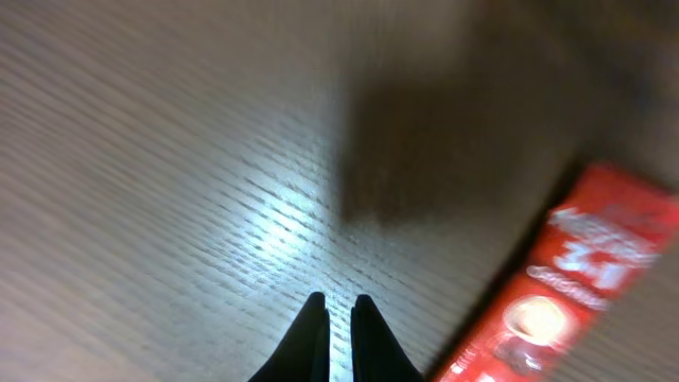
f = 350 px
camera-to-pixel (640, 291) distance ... 12.2 centimeters
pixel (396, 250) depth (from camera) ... 12.8 centimeters
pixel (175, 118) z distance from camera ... 12.5 centimeters
